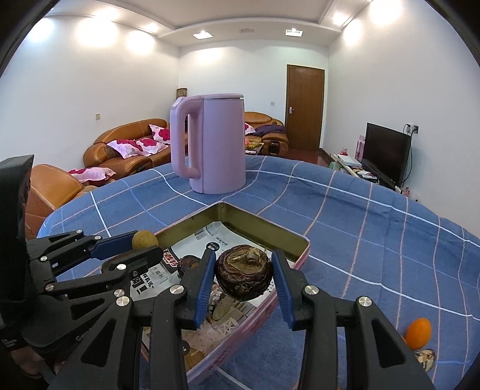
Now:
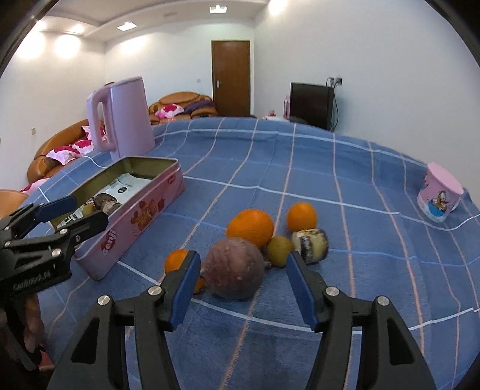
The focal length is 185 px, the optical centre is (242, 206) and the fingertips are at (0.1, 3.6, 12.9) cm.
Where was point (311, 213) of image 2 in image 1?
[428, 330]
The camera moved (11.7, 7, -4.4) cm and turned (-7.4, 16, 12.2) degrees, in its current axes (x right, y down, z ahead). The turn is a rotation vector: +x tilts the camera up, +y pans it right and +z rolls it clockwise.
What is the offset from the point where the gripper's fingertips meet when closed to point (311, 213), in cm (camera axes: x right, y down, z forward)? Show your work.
Same point in image 1: (428, 330)
Lens distortion: too large to triangulate
Depth by eye ≈ 18.9 cm
Right of the camera ≈ 7.5 cm
Down from the camera ≈ 0.7 cm
Offset = (right, down, depth) - fingertips = (7.5, 0.7, 18.9) - (0.1, 3.6, 12.9) = (7.4, -2.9, 6.0) cm
Between the fingers? no
